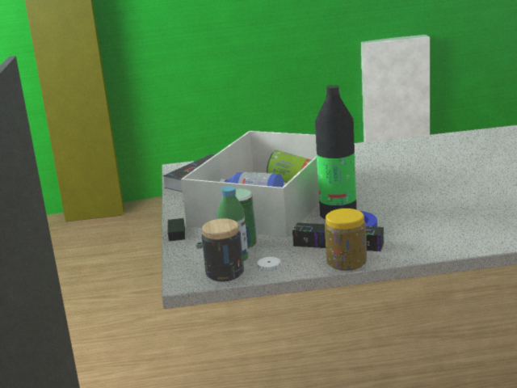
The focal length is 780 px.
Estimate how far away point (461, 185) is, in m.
1.978
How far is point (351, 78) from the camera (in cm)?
455.1
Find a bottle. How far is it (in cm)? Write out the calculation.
Pixel: (335, 154)
Edge pixels: (317, 152), (354, 151)
Span in pixels = sqrt((354 - 317)^2 + (152 - 151)^2) = 37 px
True span: about 8.4 cm
Depth = focal length * true span / span in pixels = 780 * 8.4 / 37 = 177.1 cm
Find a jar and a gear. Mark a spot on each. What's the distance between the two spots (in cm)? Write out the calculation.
Jar: pixel (222, 250), depth: about 156.3 cm
Gear: pixel (269, 263), depth: about 163.1 cm
Difference in the image plane: about 10.0 cm
Depth difference = 163.1 - 156.3 = 6.8 cm
Distance = sqrt(difference in the image plane^2 + depth difference^2) = sqrt(10.0^2 + 6.8^2) = 12.1 cm
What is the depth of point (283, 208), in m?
1.744
